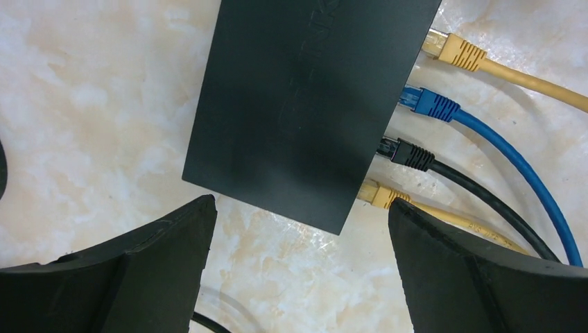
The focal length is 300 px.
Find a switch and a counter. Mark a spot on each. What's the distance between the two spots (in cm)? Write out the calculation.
Switch: pixel (306, 104), depth ≈ 15.5 cm
Counter: pixel (83, 125), depth ≈ 20.0 cm
Gap in the image plane ≈ 14.9 cm
Depth gap = 20.0 - 15.5 = 4.5 cm
Total distance = sqrt(gap in the image plane^2 + depth gap^2) = sqrt(14.9^2 + 4.5^2) = 15.6 cm
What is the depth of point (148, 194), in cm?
21.1
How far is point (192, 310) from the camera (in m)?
0.121
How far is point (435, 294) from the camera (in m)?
0.097
